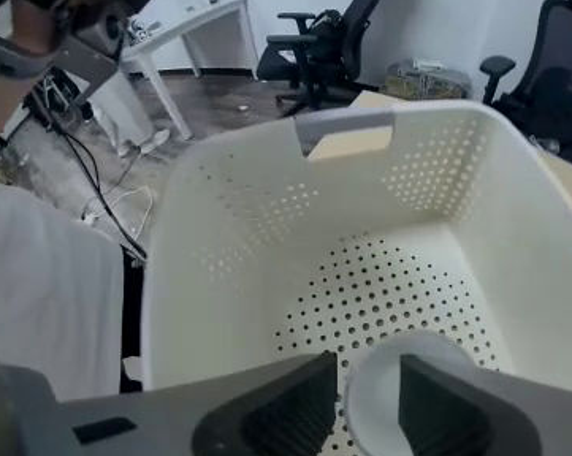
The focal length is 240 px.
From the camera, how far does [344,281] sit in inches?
10.72

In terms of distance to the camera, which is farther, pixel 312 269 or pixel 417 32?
pixel 417 32

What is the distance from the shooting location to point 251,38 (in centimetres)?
192.7

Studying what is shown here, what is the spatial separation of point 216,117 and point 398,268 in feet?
7.27

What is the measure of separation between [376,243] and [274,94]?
215.0cm

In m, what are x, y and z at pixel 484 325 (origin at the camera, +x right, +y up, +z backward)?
(0.212, -0.110, -0.190)

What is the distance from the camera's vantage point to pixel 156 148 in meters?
2.06

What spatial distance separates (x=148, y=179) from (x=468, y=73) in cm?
242.5

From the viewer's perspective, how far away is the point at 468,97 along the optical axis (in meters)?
1.12

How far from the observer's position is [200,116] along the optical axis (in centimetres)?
216.9

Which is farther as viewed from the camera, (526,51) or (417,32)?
(417,32)

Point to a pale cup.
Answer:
(384, 404)

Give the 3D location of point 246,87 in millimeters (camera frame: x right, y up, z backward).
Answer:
(-437, 1337, -2227)

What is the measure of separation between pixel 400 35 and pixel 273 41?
90.0 cm

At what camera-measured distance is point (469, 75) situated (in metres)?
1.11

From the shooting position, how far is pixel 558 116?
0.54 meters

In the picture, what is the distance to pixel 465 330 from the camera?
19.7 cm

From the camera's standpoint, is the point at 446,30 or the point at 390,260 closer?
the point at 390,260
